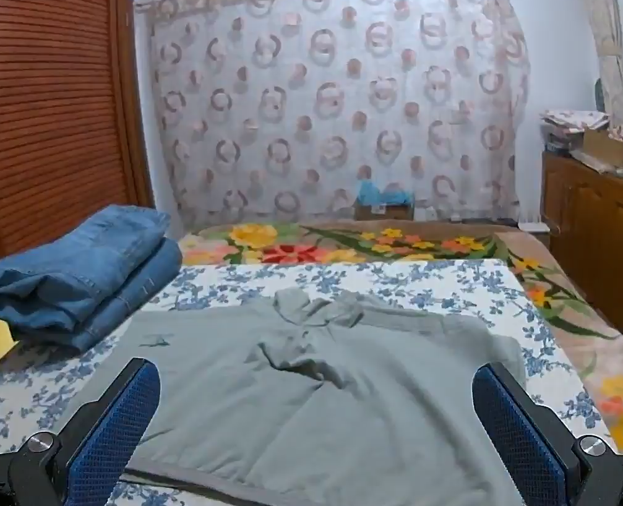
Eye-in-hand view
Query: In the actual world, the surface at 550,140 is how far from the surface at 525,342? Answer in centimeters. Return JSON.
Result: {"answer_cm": 206.2}
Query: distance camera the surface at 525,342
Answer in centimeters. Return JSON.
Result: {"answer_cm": 35.4}
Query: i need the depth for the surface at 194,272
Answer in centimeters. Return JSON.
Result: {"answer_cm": 59.9}
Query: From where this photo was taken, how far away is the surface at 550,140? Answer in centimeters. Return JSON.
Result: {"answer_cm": 186.1}
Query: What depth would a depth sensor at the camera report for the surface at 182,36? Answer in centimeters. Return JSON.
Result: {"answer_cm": 201.6}
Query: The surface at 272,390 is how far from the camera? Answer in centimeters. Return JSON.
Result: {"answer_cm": 33.0}
